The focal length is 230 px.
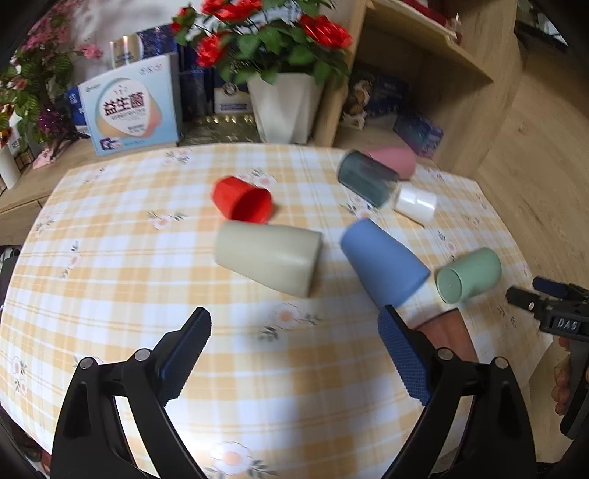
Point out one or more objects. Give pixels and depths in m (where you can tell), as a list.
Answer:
- checked tablecloth [110,280]: 0.219 m
- red cup [243,201]
- beige cup [269,254]: 0.209 m
- light blue box [129,107]: 0.361 m

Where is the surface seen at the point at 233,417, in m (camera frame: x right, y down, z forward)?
(-0.056, 0.161, 0.161)

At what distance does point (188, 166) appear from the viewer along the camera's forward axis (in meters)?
0.37

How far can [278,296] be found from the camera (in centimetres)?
24.8

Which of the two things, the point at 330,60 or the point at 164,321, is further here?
the point at 330,60

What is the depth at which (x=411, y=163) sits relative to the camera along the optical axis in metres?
0.39

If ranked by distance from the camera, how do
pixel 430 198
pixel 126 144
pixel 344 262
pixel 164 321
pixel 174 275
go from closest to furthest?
pixel 164 321 < pixel 174 275 < pixel 344 262 < pixel 430 198 < pixel 126 144

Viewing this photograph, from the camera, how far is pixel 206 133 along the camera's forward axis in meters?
0.51

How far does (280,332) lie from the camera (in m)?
0.22

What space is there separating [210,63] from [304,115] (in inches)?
8.84

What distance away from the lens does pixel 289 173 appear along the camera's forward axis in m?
0.39

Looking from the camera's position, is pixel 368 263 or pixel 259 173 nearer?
pixel 368 263

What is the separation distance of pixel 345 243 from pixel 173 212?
24.6 cm

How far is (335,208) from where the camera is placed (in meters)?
0.35

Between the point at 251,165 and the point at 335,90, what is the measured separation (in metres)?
0.22

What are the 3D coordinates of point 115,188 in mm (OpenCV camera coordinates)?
(-334, -107, 320)

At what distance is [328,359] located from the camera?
0.21 meters

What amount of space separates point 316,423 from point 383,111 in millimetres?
860
